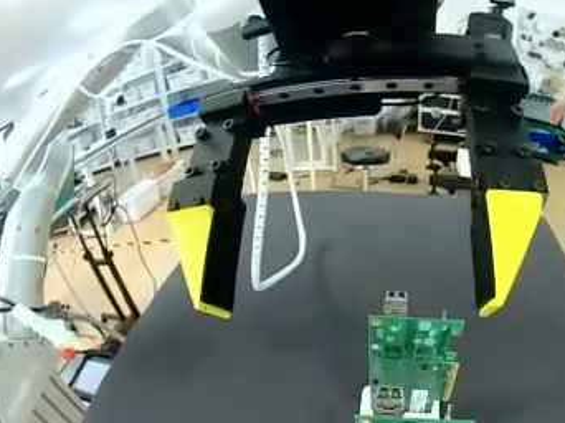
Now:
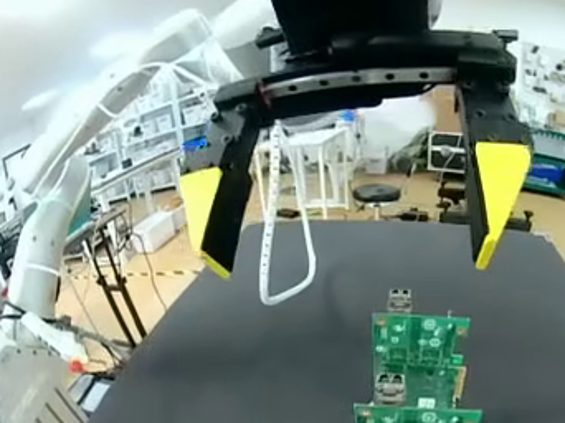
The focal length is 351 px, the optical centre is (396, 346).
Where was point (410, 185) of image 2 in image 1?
[400, 147]
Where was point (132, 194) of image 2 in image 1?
[117, 162]
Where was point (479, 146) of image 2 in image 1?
[491, 193]
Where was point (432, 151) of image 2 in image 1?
[422, 112]
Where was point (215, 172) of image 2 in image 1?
[207, 210]
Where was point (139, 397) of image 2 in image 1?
[134, 386]
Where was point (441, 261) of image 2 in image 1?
[433, 244]
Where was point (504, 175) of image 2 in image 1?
[516, 227]
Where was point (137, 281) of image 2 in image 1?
[124, 252]
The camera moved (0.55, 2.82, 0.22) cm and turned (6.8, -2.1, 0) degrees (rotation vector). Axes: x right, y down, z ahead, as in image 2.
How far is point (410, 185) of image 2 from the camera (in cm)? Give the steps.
Same point in image 1: (400, 147)
Lens distortion: too large to triangulate
Estimated depth ≈ 333.0 cm
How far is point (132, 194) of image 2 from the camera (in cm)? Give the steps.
Same point in image 1: (117, 162)
Lens distortion: too large to triangulate
Estimated depth ≈ 412.8 cm
